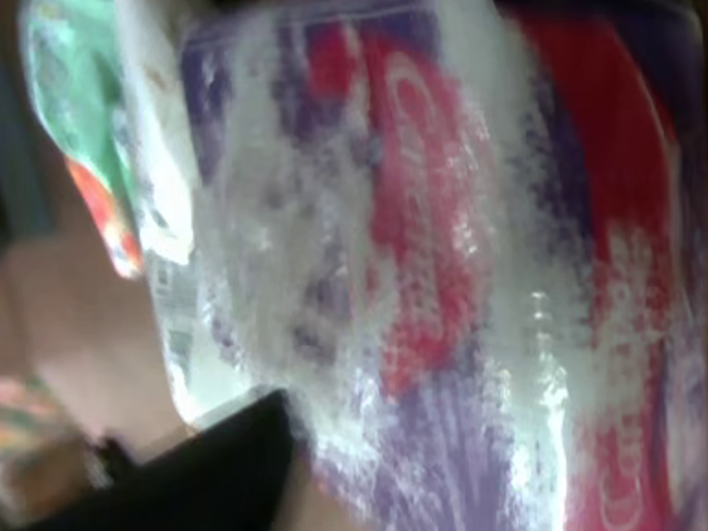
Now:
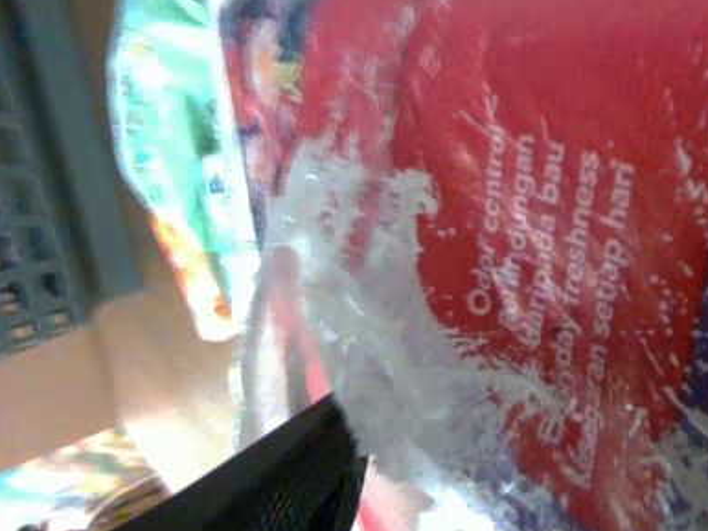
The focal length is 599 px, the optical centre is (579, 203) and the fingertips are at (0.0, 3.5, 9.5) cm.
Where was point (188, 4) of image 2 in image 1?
out of view
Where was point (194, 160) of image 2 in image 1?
[103, 111]
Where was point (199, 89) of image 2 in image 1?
[106, 48]
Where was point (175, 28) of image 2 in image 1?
out of view
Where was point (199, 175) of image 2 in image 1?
[108, 125]
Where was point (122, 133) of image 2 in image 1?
[33, 81]
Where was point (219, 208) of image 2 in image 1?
[128, 156]
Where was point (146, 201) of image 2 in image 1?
[58, 147]
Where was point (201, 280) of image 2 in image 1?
[114, 220]
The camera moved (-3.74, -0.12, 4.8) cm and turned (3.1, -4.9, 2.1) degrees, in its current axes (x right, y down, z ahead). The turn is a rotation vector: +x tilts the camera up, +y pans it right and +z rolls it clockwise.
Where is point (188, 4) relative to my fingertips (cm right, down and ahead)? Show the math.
Match in image 1: out of view, so can't triangulate
Depth by eye: about 19.0 cm
Right of the camera: about -12.6 cm
Down from the camera: about -6.4 cm
Offset = (right, down, depth) - fingertips = (-12.6, -6.4, 19.0) - (0.0, 3.5, 9.5) = (-12.6, -9.9, 9.5) cm
Between the fingers? no
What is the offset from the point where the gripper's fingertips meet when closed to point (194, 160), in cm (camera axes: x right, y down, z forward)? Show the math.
Match in image 1: (103, 111)
Lens distortion: small, but the shift is too small to rely on once the turn is undone
Depth by eye: about 23.6 cm
Right of the camera: about -15.4 cm
Down from the camera: about -1.7 cm
Offset = (right, down, depth) - fingertips = (-15.4, -1.7, 23.6) - (0.0, 3.5, 9.5) = (-15.4, -5.2, 14.1) cm
Between the fingers? no
